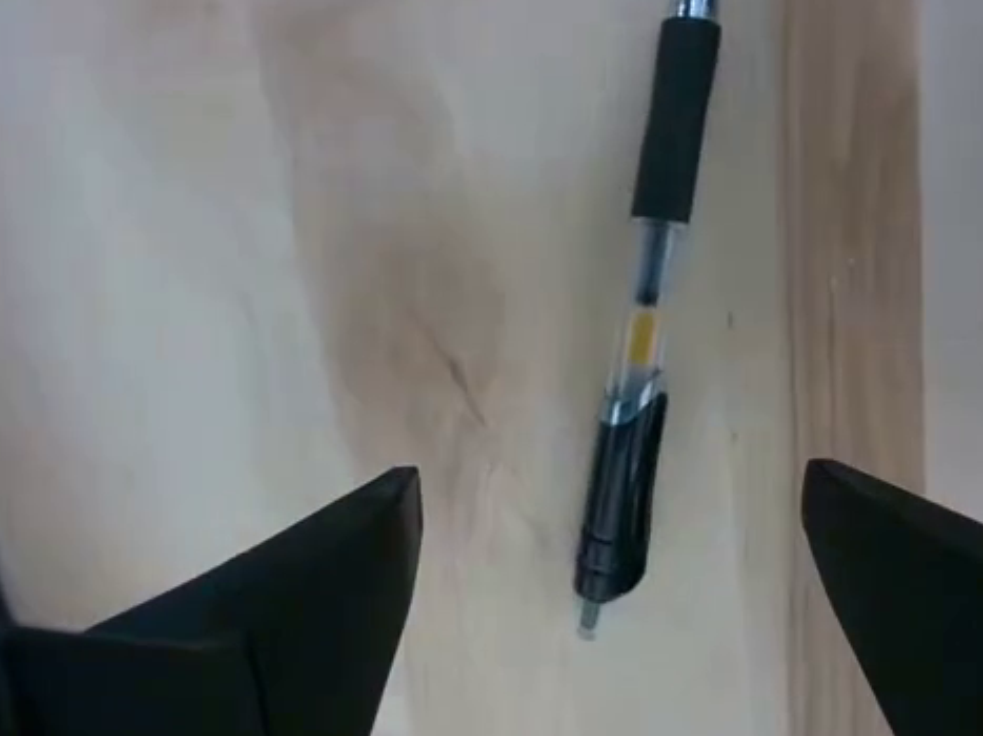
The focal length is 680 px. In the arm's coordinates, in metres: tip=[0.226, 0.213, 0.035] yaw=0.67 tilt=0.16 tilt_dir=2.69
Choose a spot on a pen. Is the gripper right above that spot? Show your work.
Pen: at (615, 533)
Going straight down, the gripper lands at: (606, 424)
Offset right in the picture: about 0.002 m
Offset up in the picture: about -0.025 m
Picture right, in the arm's axes = (cos(yaw), sin(yaw)) = (cos(0.67), sin(0.67)) = (0.784, 0.621)
Picture up, in the arm's axes = (-sin(yaw), cos(yaw)) = (-0.621, 0.784)
Move = offset right * picture right + offset up * picture up = 0.002 * (0.784, 0.621) + (-0.025) * (-0.621, 0.784) = (0.017, -0.018) m
New position = tip + move = (0.226, 0.213) + (0.017, -0.018) = (0.243, 0.195) m
Length of the move = sqrt(0.017^2 + (-0.018)^2) = 0.025 m
Lined up (within 0.02 m)? 0.025 >= 0.02, so no
